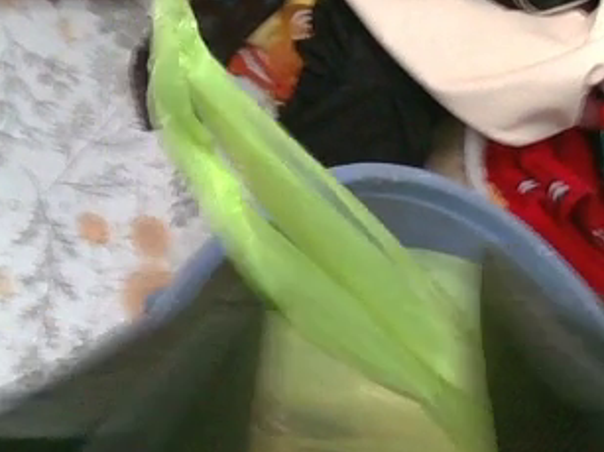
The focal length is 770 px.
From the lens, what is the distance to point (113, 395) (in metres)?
0.081

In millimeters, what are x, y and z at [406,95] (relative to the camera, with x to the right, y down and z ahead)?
(85, -107, 614)

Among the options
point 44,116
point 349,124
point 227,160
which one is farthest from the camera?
point 349,124

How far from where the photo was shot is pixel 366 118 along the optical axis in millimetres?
600

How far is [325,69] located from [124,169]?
0.179 meters

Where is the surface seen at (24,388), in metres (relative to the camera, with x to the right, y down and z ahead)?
(-0.151, 0.088, 0.441)

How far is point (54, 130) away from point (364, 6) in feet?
0.890

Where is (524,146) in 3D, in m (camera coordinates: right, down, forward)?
(0.181, -0.065, 0.607)

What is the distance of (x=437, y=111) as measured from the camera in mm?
625

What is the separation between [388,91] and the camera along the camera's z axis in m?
0.608

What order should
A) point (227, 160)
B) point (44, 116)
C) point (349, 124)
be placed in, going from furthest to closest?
1. point (349, 124)
2. point (44, 116)
3. point (227, 160)

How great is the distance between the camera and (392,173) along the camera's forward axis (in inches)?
9.52

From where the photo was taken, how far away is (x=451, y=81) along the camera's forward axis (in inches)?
23.29

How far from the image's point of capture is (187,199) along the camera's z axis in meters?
0.551

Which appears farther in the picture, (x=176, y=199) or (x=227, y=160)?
(x=176, y=199)

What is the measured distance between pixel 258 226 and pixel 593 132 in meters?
0.604

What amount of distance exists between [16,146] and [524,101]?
0.359m

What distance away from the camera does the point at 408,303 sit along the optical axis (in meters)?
0.129

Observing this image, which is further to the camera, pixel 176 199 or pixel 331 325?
pixel 176 199

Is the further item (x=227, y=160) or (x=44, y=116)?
(x=44, y=116)

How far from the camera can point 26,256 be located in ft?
1.528

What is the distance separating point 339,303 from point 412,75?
50.8cm

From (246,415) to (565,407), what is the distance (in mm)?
59
